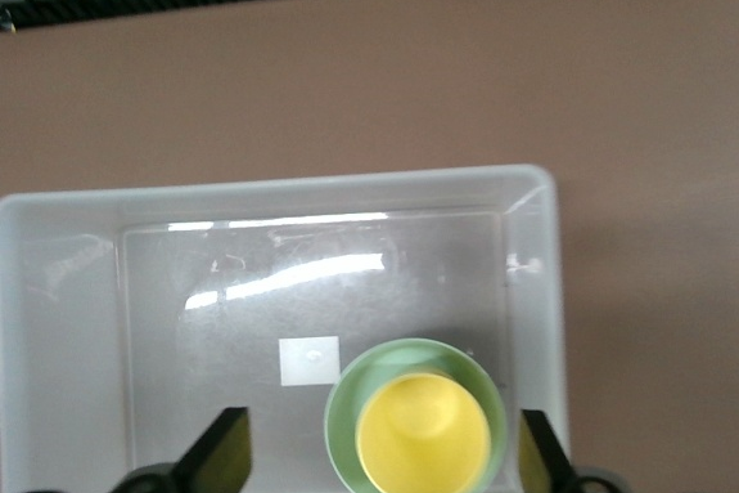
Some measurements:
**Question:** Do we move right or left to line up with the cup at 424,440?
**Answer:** Right, no doubt.

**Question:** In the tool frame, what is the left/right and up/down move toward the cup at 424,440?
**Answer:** To line the gripper up with the cup at 424,440 in its own frame, it should move 1.6 centimetres to the right and 7.1 centimetres down.

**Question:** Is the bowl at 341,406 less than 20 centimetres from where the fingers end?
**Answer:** yep

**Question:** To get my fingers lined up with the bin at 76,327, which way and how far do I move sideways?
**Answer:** Roughly 22.2 centimetres to the left for the bin at 76,327.

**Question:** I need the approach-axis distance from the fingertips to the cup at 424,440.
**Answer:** 15.2 centimetres from the fingertips.

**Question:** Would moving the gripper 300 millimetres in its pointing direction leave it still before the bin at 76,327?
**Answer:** nope

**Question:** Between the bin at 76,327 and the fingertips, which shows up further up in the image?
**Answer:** In the image, the bin at 76,327 appears further up.

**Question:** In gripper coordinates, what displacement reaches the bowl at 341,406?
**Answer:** Measured from the fingertips in the gripper frame, the bowl at 341,406 lies 3.8 centimetres to the left, 5.0 centimetres down and 15.6 centimetres forward.

